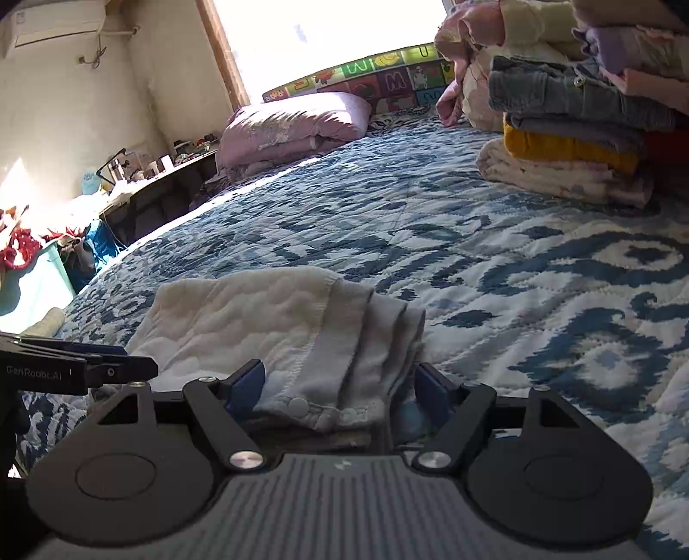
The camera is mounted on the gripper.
[INFO] farther item, the point at <128, 455> vs the point at <206, 219>: The point at <206, 219>
[INFO] camera range to the point at <429, 160>: 59.1 cm
[INFO] depth to the point at <326, 20>: 122.9 cm
[INFO] the point at <555, 421> depth from viewpoint: 6.6 cm
